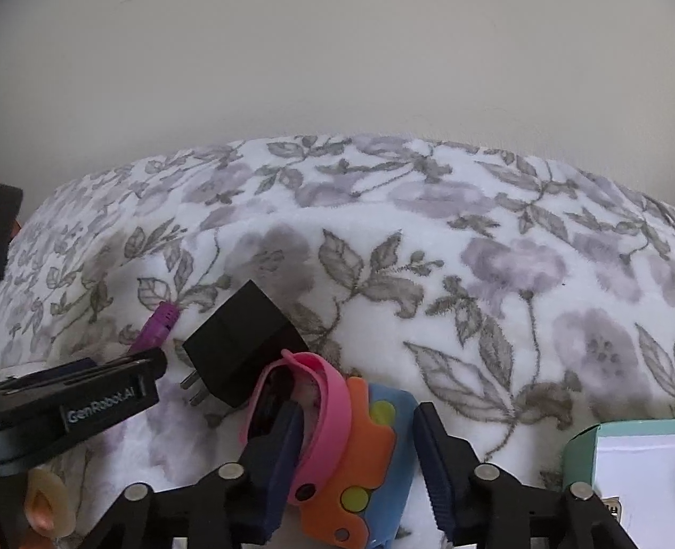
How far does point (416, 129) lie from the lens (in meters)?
0.305

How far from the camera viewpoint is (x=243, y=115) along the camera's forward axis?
14.03 inches

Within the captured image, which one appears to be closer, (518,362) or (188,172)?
(518,362)

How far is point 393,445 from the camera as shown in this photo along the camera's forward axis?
11.3 cm

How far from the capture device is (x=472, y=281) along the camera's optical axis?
180 millimetres

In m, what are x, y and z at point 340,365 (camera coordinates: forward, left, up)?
(0.160, -0.001, -0.045)

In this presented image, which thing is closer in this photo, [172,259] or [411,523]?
[411,523]

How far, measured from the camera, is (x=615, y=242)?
184 mm

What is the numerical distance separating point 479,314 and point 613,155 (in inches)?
10.36

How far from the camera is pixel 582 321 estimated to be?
0.150 m

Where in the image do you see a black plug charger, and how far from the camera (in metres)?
(243, 347), 0.145 metres

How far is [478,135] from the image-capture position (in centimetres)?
28.5

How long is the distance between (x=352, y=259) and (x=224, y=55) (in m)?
0.306

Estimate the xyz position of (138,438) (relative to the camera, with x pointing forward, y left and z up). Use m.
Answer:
(0.146, 0.117, -0.089)

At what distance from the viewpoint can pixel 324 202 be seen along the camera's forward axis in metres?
0.250

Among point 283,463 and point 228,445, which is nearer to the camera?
point 283,463

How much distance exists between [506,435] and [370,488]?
0.068 metres

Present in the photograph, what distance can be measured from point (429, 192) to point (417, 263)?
0.075m

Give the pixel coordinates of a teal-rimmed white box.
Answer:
(668, 427)

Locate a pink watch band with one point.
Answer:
(327,417)
